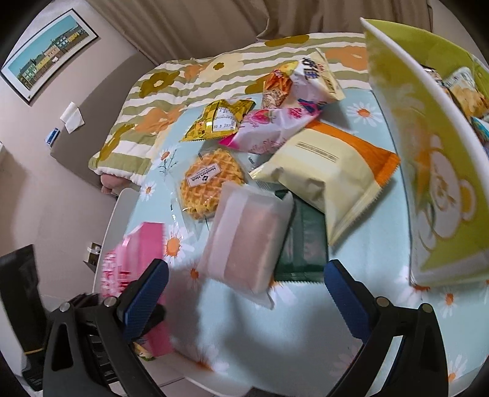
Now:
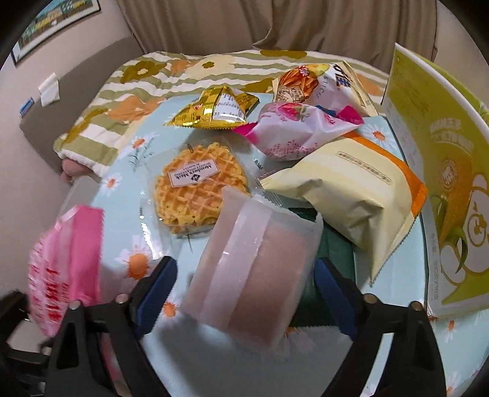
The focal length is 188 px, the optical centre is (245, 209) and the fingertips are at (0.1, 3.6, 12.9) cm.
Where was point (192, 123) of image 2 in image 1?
[199, 137]
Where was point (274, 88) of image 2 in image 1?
[264, 90]
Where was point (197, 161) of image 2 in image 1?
[206, 166]
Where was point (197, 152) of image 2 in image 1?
[205, 159]
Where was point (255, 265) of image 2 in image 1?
[238, 233]
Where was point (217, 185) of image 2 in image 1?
[220, 181]
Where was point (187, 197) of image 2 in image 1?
[200, 193]
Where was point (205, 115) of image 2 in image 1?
[208, 129]
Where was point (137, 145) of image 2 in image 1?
[164, 157]
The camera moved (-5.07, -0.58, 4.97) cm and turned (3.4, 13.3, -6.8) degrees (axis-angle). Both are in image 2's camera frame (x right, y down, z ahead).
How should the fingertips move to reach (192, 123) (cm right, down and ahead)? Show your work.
In image 1: (199, 137)
Lens distortion: noticeable, but triangulation still works here
With the camera's turn undone = (199, 137) rotated by (-3.4, -13.3, 6.8) degrees = (160, 136)
Parallax in x = 160 - 192 = -32 px
Pixels from centre = 160 - 245 = -85 px
Depth = (focal length × move right - pixels from centre × move ahead) / parallax = (188 × (-5.07) - (-85) × 4.97) / (-32) = (-953.16 - (-422.45)) / (-32) = -530.71 / (-32) = 16.6 cm
Right of the camera ≈ -5.3 cm
Down from the camera ≈ -8.4 cm
Offset = (right, down, depth) - fingertips = (-5.3, -8.4, 16.6) - (0.1, 3.6, 12.9) = (-5.4, -12.0, 3.7) cm
Between the fingers? no
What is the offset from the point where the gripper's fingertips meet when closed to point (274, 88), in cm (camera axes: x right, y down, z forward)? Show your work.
In image 1: (264, 90)
Lens distortion: noticeable, but triangulation still works here
With the camera's turn undone = (264, 90) rotated by (-3.4, -13.3, 6.8) degrees = (233, 106)
Parallax in x = 233 - 274 = -41 px
Pixels from centre = 233 - 245 = -12 px
Depth = (focal length × move right - pixels from centre × move ahead) / parallax = (188 × (-5.07) - (-12) × 4.97) / (-41) = (-953.16 - (-59.64)) / (-41) = -893.52 / (-41) = 21.8 cm
Right of the camera ≈ 3.9 cm
Down from the camera ≈ -16.7 cm
Offset = (right, down, depth) - fingertips = (3.9, -16.7, 21.8) - (0.1, 3.6, 12.9) = (3.8, -20.3, 8.9) cm
Between the fingers? no
